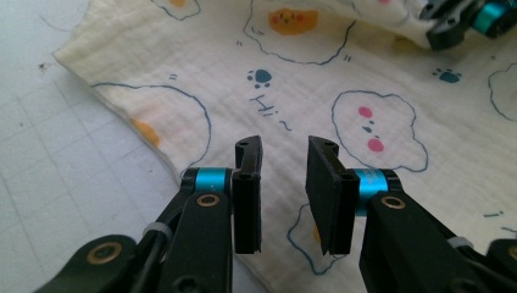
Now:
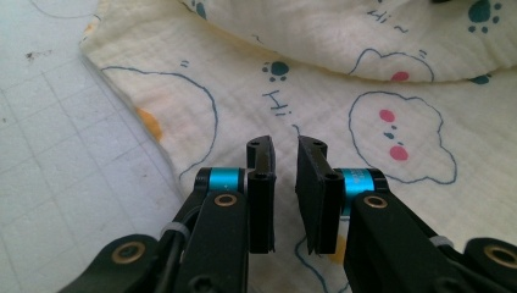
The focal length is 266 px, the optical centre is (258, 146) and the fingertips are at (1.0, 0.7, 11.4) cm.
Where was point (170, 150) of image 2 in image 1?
[168, 153]
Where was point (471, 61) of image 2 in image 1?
[442, 61]
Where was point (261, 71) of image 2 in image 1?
[246, 79]
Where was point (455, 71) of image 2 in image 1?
[428, 70]
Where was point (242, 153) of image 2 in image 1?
[232, 152]
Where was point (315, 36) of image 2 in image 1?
[295, 43]
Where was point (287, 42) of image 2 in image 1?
[269, 51]
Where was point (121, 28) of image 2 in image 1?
[105, 39]
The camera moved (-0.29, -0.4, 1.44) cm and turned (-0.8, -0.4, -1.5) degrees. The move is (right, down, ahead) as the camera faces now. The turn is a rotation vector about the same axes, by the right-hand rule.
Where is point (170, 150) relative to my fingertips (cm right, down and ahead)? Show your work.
In image 1: (168, 153)
Lens distortion: small
With the camera's turn undone = (168, 153) rotated by (0.8, 0.4, 1.5) degrees = (170, 147)
Parallax in y = 147 − 150 = -3 px, too small to triangulate
Depth ≈ 12.0 cm
Right of the camera = (x − centre x) × depth / focal length = (170 − 258) × 12.0 / 266 = -4.0 cm
Down from the camera = (y − centre y) × depth / focal length = (150 − 146) × 12.0 / 266 = 0.2 cm
Offset = (right, down, depth) − fingertips = (-4.0, 0.2, 12.0) − (1.0, 0.7, 11.4) = (-5.0, -0.5, 0.6) cm
If I closed now, would that point be between the fingertips? maybe
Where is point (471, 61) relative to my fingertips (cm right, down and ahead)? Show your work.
In image 1: (442, 61)
Lens distortion: small
With the camera's turn undone = (442, 61) rotated by (0.8, 0.4, 1.5) degrees = (448, 61)
Parallax in x = 448 − 471 = -23 px
Pixels from centre = 448 − 258 = 190 px
Depth = (focal length × move right − pixels from centre × move ahead) / parallax = (266 × (-0.29) − 190 × 1.44) / (-23) = (-77.14 − 273.6) / (-23) = -350.74 / (-23) = 15.2 cm
Right of the camera = (x − centre x) × depth / focal length = (471 − 258) × 15.2 / 266 = 12.2 cm
Down from the camera = (y − centre y) × depth / focal length = (61 − 146) × 15.2 / 266 = -4.9 cm
Offset = (right, down, depth) − fingertips = (12.2, -4.9, 15.2) − (1.0, 0.7, 11.4) = (11.2, -5.6, 3.8) cm
If I closed now, would that point be between the fingertips? no
